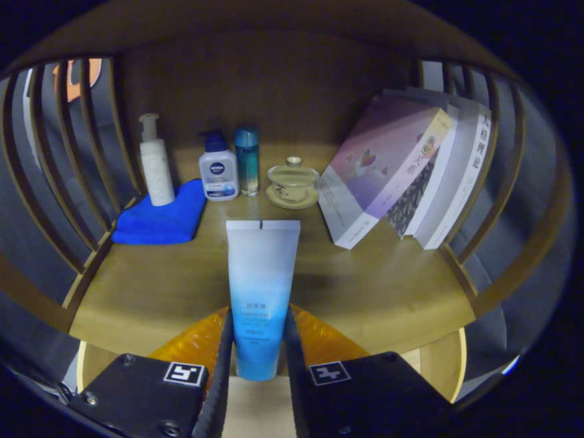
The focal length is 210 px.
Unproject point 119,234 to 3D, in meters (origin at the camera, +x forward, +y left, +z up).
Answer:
(0.236, 0.249, -0.025)

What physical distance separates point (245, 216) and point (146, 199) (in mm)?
181

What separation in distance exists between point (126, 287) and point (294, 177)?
287 millimetres

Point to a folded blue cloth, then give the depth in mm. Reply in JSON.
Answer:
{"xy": [160, 218], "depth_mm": 260}

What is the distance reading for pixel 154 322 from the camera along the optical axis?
0.159 meters

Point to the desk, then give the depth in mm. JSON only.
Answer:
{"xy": [150, 295], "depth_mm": 185}

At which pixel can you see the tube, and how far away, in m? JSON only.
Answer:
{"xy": [261, 288], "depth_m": 0.113}

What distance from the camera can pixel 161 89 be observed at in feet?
0.756

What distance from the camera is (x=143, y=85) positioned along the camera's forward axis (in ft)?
0.700

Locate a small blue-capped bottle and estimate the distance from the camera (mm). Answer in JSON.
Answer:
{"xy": [218, 168], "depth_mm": 304}

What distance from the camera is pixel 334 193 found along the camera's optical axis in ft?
1.035

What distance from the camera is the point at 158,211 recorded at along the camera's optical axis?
0.915ft

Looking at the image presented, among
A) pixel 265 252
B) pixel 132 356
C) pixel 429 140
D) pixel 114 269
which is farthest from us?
pixel 114 269

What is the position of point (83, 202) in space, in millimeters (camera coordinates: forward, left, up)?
(180, 274, 29)

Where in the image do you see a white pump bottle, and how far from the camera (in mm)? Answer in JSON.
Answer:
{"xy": [156, 162], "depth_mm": 279}

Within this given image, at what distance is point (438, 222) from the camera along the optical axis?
0.842 ft

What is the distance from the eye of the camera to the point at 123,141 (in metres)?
0.257

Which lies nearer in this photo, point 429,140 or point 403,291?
point 429,140

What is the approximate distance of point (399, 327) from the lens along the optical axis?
0.179 metres

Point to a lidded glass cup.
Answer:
(292, 181)

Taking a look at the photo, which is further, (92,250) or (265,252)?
(92,250)

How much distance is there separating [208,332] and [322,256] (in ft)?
0.613

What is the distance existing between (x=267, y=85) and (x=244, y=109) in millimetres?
60
